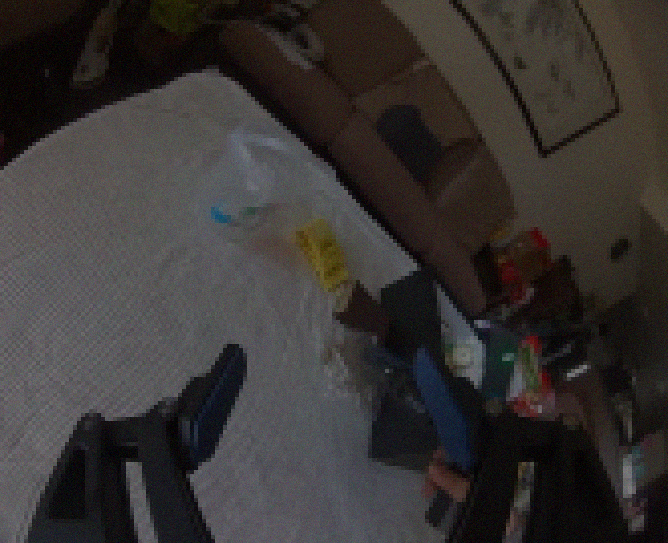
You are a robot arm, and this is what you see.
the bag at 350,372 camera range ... 13.9 inches.
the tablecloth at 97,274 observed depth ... 7.2 inches.
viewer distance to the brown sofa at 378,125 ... 49.3 inches.
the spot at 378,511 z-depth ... 11.5 inches.
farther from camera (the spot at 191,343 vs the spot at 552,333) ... The spot at 552,333.
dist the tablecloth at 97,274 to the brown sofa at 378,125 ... 52.9 inches.
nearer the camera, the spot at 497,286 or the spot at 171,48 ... The spot at 171,48.
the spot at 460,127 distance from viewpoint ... 53.6 inches.
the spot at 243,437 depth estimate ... 8.9 inches.
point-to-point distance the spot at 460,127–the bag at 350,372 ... 60.4 inches.
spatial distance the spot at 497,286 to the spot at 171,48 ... 82.0 inches.
